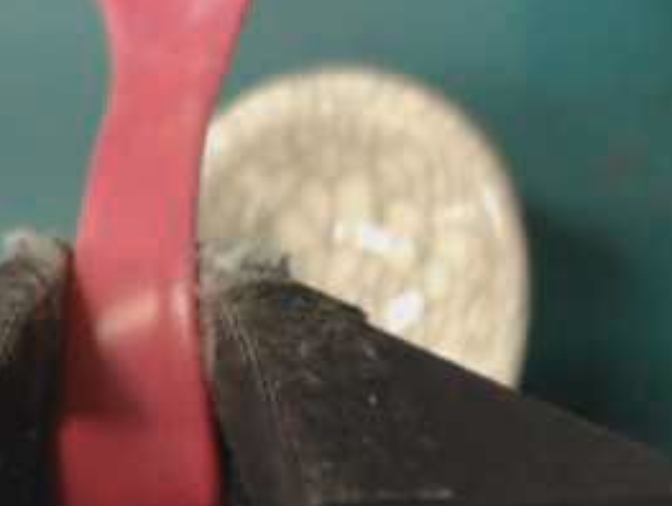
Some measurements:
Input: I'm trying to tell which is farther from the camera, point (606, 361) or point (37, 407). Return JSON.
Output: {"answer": "point (606, 361)"}
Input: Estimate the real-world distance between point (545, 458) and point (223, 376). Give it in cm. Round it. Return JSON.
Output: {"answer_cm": 4}
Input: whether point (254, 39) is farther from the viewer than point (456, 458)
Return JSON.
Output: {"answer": true}
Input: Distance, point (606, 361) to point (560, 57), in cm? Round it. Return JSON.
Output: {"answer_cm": 7}
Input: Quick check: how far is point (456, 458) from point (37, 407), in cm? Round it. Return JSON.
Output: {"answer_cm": 5}
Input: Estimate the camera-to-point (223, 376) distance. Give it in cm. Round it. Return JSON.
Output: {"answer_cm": 13}
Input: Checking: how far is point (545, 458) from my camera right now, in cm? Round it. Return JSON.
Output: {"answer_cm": 10}
